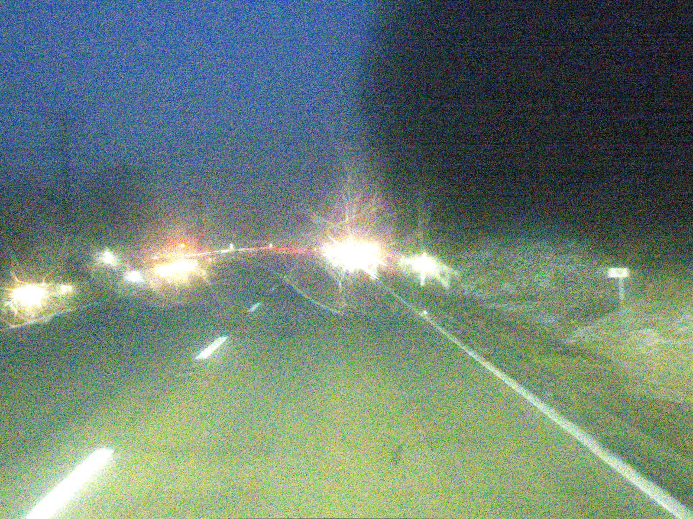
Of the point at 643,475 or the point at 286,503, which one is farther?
the point at 643,475

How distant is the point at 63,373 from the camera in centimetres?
1627

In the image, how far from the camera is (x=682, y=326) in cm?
1603

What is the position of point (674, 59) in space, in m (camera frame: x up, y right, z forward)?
(4.44, 7.33, 33.26)

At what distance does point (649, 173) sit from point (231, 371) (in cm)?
1649

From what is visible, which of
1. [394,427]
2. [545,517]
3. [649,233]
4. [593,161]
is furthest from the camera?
[593,161]

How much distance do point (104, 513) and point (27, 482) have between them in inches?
41.7

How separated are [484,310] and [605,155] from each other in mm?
10753

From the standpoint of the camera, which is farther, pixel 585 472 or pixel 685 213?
pixel 685 213

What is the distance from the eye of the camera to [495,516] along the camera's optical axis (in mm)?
8124

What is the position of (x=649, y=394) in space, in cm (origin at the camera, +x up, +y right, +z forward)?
(-119, 267, 1313)

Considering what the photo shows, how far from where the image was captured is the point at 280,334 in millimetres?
22101

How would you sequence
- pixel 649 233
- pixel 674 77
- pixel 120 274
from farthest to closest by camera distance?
pixel 120 274, pixel 649 233, pixel 674 77

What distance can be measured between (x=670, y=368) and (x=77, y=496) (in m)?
7.38

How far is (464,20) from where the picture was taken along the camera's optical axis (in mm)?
46166

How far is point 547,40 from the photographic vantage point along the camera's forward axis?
3852 cm

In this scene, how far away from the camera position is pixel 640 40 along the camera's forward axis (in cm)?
3132

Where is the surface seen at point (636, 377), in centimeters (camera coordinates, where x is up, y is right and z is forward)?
(-115, 285, 1457)

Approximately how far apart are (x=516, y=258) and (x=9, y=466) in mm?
29102

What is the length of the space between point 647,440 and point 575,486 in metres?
1.77

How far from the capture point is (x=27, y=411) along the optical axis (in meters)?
12.8

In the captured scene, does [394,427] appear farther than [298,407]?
No

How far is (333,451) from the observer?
10.4 meters
